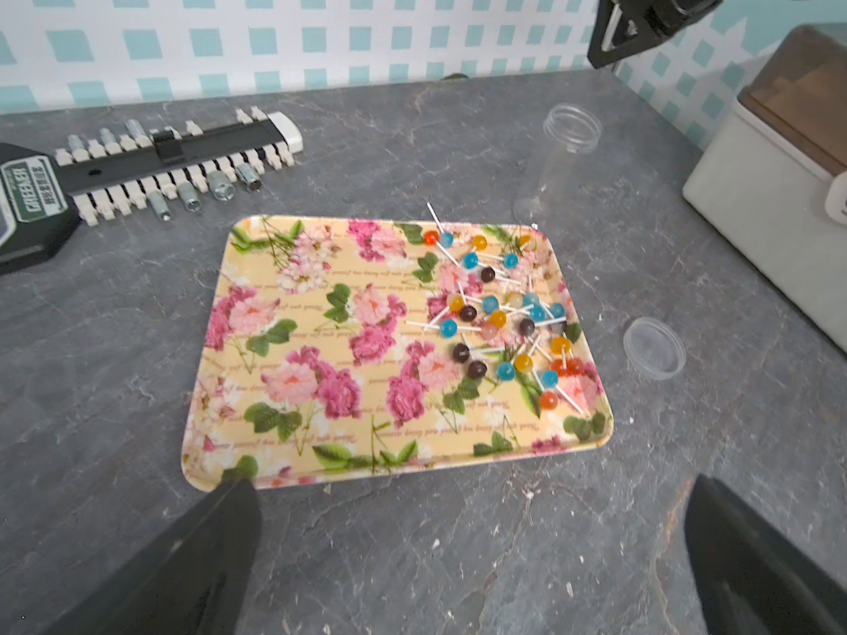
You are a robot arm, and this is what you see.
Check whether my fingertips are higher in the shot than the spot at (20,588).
Yes.
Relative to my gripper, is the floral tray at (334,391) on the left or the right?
Left.
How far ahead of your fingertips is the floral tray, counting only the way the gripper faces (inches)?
7.1 inches.
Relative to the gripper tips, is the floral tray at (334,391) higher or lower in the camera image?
Higher.
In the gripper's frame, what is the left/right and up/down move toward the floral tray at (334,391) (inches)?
Left: 3.7 inches / down: 5.5 inches.
